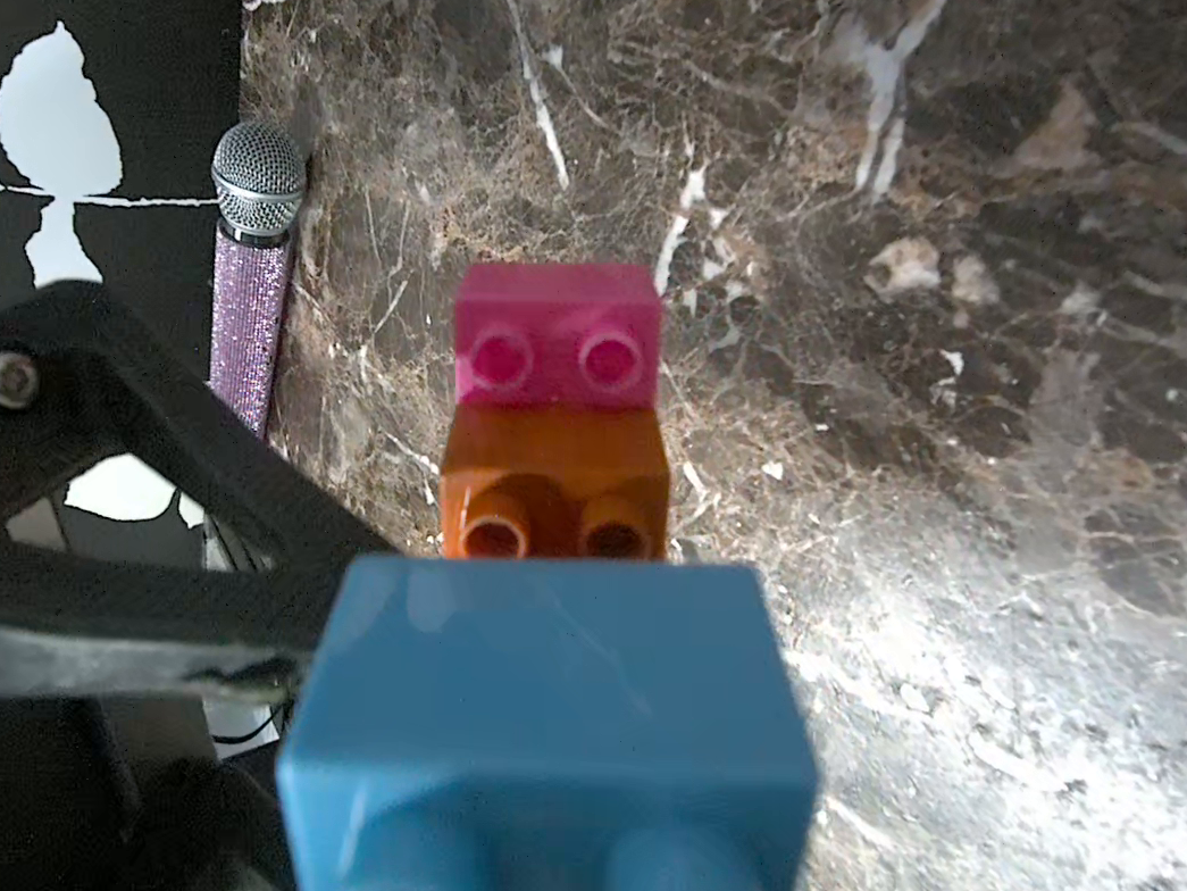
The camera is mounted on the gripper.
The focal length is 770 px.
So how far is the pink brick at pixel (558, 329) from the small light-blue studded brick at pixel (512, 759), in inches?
2.9 in
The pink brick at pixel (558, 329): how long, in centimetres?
3.0 cm
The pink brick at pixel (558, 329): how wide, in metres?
0.021 m
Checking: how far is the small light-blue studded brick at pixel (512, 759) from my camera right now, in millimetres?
45 mm
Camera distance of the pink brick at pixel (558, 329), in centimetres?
11.3 cm
